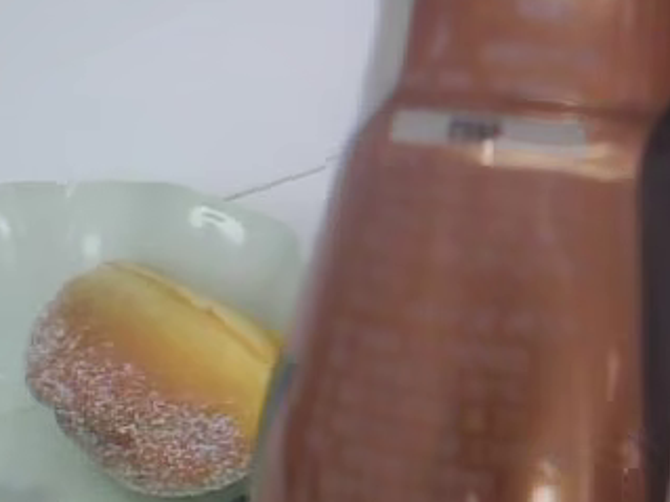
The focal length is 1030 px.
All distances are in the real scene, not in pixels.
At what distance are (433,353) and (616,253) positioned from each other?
0.058ft

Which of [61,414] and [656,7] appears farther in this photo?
[61,414]

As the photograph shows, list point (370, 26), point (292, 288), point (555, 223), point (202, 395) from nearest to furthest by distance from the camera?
point (555, 223), point (202, 395), point (292, 288), point (370, 26)

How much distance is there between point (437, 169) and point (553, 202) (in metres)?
0.010

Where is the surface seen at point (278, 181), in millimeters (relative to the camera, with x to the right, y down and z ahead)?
(-26, -32, 486)

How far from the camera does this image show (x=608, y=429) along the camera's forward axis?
0.084 meters

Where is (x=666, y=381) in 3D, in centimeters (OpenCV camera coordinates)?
(2.9, 1.1, 8.7)

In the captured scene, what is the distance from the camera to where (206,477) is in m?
0.319

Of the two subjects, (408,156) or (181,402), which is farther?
(181,402)

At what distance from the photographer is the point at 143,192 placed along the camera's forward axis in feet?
1.338

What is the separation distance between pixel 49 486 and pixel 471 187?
31.0 centimetres

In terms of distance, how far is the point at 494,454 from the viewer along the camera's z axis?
85mm

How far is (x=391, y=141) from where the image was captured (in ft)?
0.304

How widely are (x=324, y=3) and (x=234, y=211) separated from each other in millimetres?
253

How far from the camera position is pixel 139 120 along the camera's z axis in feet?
1.747

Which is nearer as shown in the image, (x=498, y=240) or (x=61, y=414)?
(x=498, y=240)

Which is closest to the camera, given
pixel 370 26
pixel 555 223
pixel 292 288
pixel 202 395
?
pixel 555 223

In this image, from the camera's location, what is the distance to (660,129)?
8.8cm

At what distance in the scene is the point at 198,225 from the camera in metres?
0.394

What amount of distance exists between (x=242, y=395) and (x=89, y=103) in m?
0.284

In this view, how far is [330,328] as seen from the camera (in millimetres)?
95

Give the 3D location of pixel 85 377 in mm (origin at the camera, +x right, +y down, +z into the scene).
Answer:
(-74, 38, 318)
